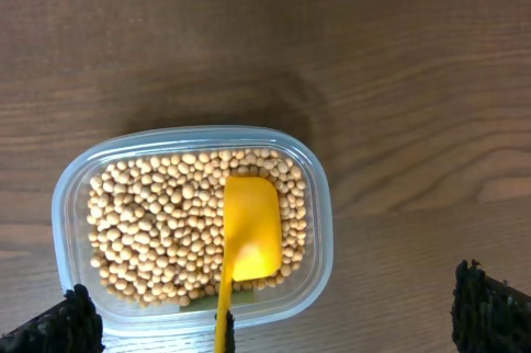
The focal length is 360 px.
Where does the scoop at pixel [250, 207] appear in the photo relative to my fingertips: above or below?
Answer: above
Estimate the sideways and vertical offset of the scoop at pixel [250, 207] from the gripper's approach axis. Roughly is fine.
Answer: left: 1 centimetre, down: 3 centimetres
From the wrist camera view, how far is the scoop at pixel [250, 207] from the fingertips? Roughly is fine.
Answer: about 12 centimetres
